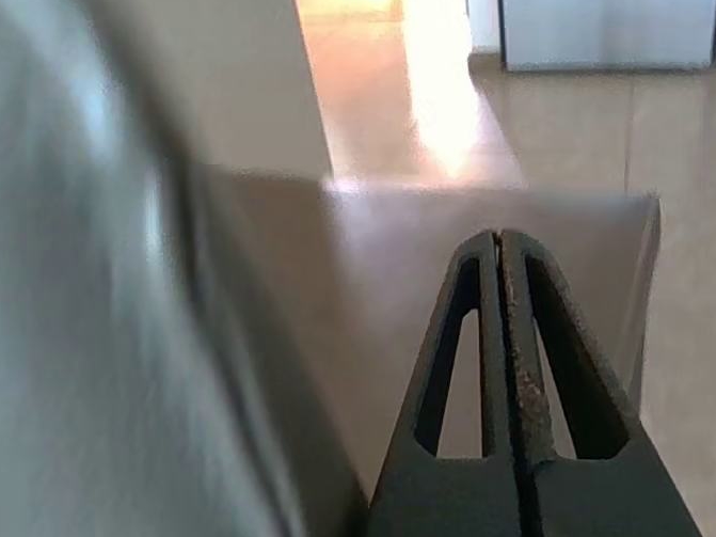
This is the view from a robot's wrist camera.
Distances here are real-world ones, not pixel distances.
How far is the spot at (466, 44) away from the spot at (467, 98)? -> 0.458 m
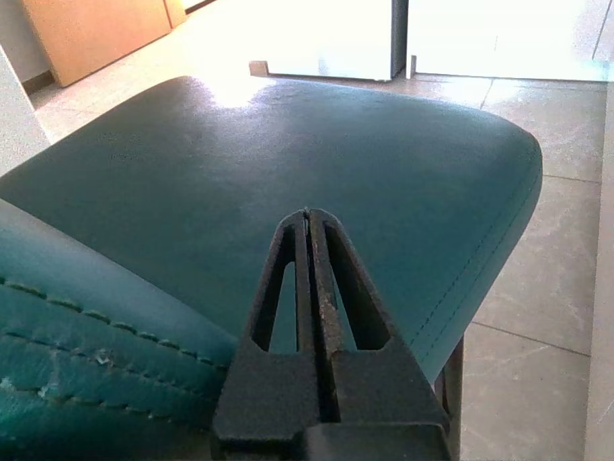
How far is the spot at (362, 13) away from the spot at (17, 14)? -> 1.542 m
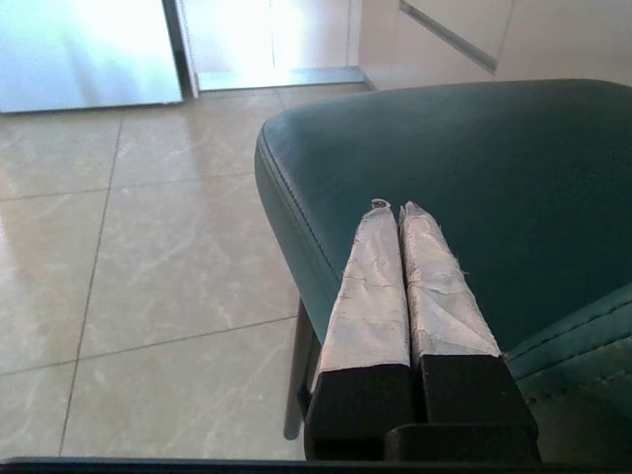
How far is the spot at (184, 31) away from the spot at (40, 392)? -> 1.270 m
